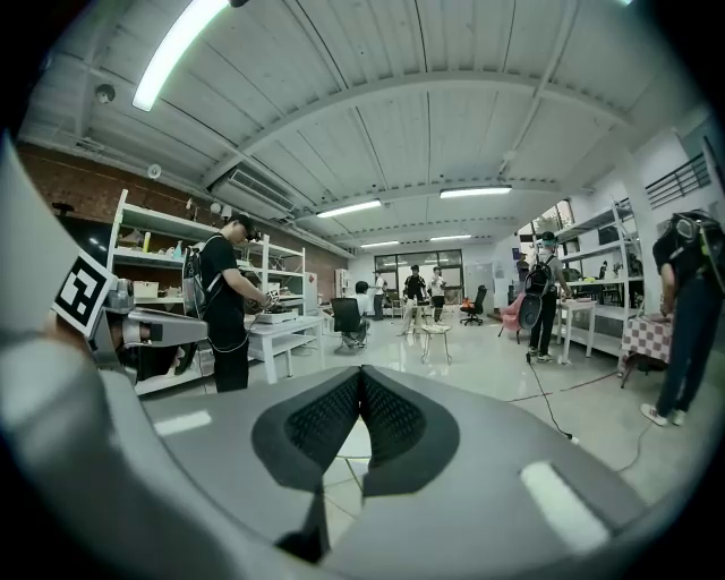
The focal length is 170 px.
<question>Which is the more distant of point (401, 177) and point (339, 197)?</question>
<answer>point (339, 197)</answer>
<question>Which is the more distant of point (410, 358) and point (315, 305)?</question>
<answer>point (315, 305)</answer>
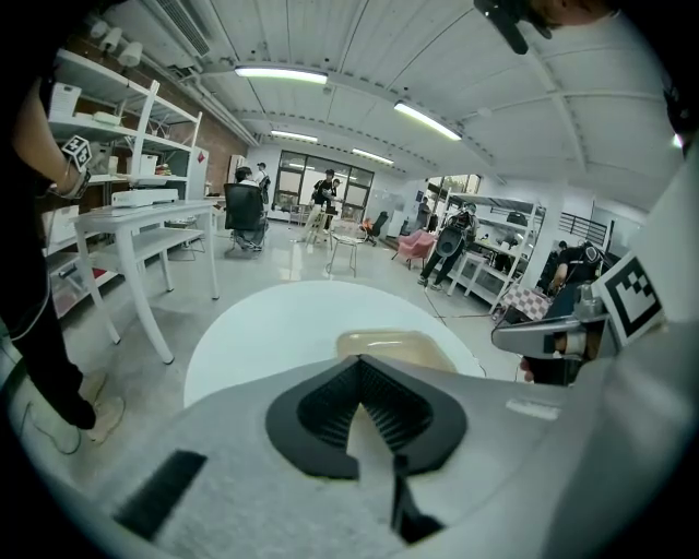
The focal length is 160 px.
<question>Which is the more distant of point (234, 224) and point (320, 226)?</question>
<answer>point (320, 226)</answer>
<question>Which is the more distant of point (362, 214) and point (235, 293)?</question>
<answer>point (362, 214)</answer>
